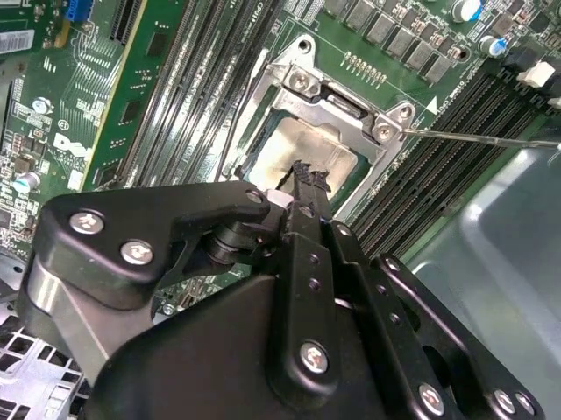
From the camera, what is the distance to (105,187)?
16.6 cm

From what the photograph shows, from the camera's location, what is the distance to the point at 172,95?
0.156 metres

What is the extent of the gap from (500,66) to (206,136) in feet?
0.434

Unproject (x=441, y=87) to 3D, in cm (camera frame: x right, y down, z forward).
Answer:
(7.4, -5.5, 15.7)

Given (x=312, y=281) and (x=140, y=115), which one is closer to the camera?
(x=312, y=281)

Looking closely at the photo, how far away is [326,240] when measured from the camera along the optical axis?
4.83 inches

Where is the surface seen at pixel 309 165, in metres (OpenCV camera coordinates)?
(0.015, -0.021, 0.169)

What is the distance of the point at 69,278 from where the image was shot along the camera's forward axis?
2.57 inches

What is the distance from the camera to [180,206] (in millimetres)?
89

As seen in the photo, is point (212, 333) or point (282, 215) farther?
point (282, 215)

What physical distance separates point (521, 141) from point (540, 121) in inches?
0.68

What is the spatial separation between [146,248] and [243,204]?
0.041 meters

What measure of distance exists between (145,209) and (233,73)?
9.4 centimetres

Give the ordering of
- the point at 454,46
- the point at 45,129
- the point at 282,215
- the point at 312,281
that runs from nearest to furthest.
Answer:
1. the point at 312,281
2. the point at 282,215
3. the point at 454,46
4. the point at 45,129

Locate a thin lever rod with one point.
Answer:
(473, 138)

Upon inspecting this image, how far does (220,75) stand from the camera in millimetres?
153

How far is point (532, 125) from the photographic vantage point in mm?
165

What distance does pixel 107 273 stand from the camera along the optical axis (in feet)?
0.206
